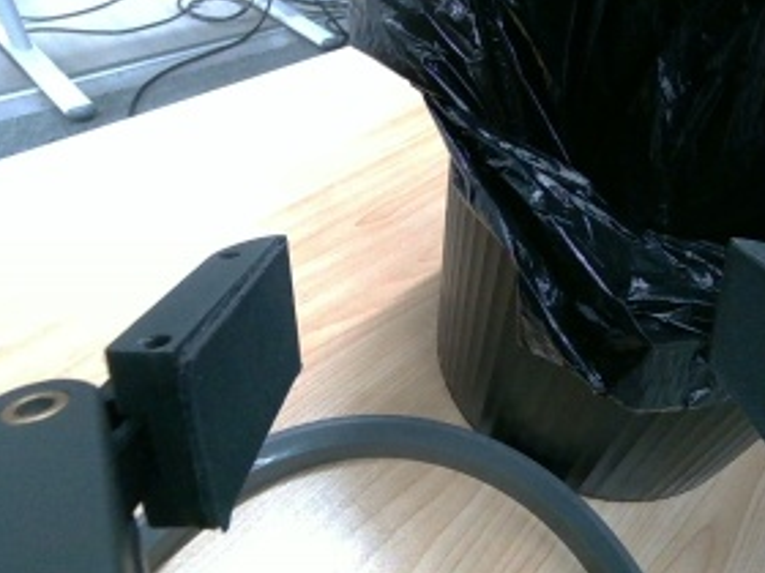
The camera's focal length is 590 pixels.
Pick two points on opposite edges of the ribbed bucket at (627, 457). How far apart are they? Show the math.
Actual size ≈ 16.1 cm
Edge pixels: (441, 290), (694, 484)
Size in the image = √((694 − 441)² + (484 − 290)²) = 319 px
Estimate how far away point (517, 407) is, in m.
0.284
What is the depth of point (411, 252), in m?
0.411
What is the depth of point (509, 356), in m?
0.267
